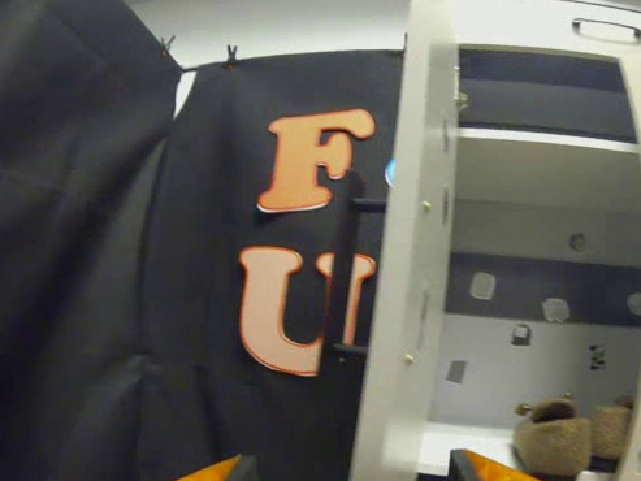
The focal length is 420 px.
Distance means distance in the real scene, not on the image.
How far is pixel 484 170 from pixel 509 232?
15.3cm

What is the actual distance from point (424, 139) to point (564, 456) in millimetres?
387

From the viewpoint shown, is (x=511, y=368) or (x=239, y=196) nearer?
(x=511, y=368)

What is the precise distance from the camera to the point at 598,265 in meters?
0.604

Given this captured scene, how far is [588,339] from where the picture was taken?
585 millimetres

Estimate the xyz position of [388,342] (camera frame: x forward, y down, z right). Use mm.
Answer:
(193, 56, 32)

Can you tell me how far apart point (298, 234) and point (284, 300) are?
0.601 feet

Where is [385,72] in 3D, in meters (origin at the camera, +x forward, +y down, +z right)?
(1.100, -0.553, 0.177)

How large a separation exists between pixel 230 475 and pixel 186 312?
0.961 meters

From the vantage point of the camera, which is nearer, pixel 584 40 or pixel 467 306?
pixel 584 40

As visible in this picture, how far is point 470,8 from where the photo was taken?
53.0cm

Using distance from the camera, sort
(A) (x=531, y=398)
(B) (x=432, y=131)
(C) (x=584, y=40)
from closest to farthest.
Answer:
(B) (x=432, y=131)
(C) (x=584, y=40)
(A) (x=531, y=398)

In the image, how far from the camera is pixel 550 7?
1.556 ft

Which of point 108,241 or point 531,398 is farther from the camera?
point 108,241

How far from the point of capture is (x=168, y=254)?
1027mm

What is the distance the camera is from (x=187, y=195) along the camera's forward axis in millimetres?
1090

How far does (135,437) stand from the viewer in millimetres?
876

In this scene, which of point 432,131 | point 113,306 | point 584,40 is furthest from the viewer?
point 113,306

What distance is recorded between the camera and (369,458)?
17.9 centimetres

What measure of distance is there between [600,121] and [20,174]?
3.575 feet

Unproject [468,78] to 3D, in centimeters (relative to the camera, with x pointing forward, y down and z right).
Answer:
(60.9, -30.8, 23.7)

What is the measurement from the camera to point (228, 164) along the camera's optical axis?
1.152 metres

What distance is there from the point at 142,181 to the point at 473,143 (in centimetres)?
84.9
